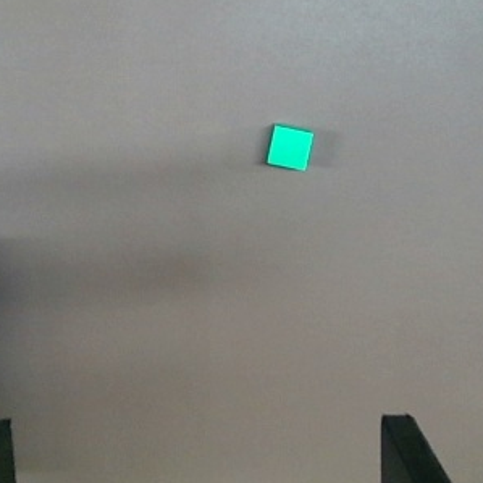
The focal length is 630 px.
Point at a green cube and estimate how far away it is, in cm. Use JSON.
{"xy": [291, 142], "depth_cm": 57.0}
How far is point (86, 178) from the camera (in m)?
0.613
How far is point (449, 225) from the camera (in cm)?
60.5
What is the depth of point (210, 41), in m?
0.579
